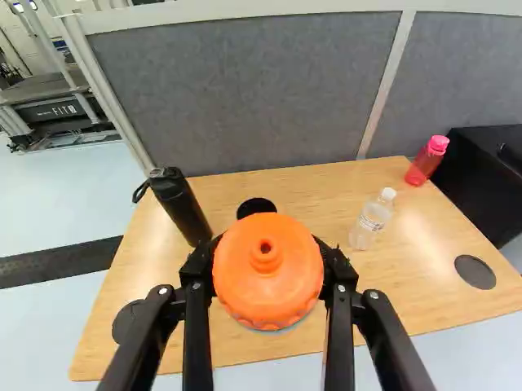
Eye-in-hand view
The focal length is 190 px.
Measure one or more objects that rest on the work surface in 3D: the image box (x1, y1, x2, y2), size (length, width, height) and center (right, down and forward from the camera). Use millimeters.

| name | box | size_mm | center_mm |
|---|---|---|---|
| clear plastic bottle | [349, 187, 396, 250] | [59, 45, 191] | [265, 75, 461] |

